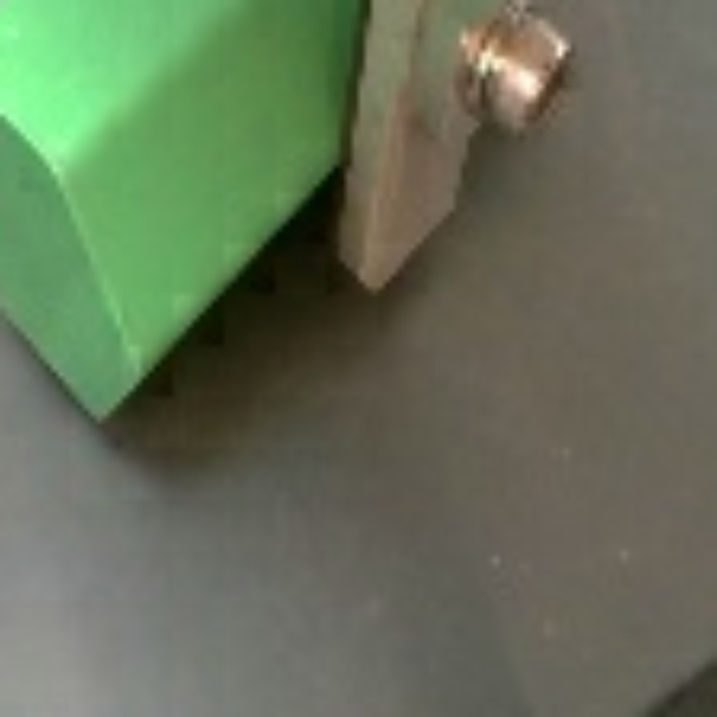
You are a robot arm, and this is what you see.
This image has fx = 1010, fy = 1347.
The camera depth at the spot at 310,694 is 12.0 centimeters.
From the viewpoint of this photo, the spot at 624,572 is 13.2 centimeters away.
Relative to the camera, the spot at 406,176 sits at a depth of 13.2 centimeters.
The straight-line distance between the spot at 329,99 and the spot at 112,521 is 5.0 centimeters.
